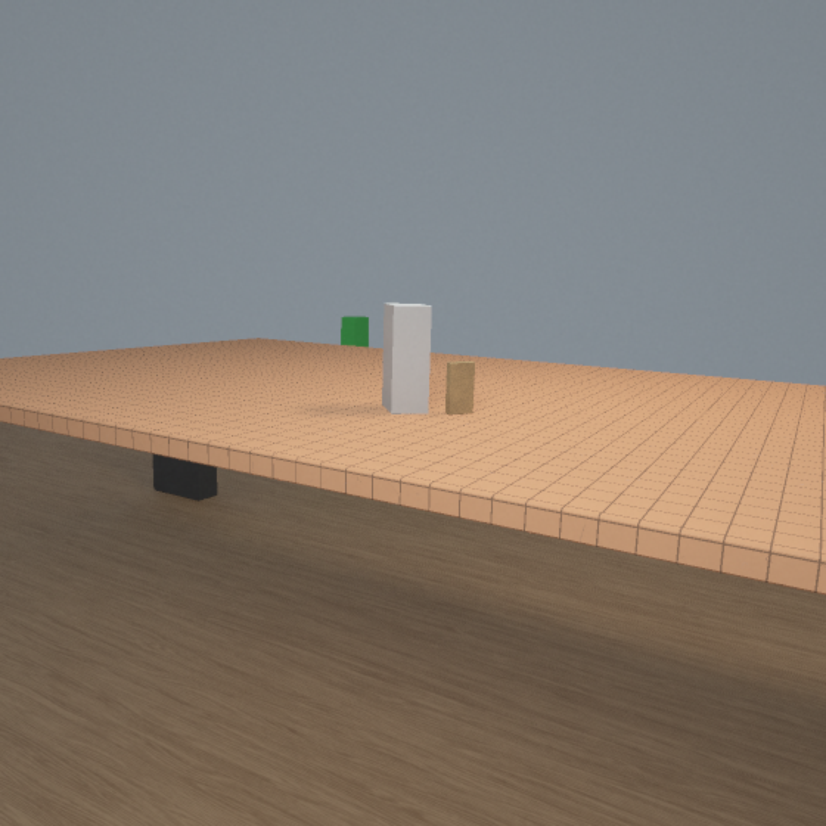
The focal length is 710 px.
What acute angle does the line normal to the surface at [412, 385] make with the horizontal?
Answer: Approx. 0 deg
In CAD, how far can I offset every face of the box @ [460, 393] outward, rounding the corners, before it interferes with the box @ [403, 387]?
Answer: Approx. 2.7 cm
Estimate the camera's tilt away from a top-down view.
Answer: Approx. 79 deg
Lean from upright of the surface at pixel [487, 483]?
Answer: Approx. 90 deg
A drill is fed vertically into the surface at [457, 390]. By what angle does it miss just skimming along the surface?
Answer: Approx. 0 deg
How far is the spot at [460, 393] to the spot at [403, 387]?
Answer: Approx. 8.9 cm
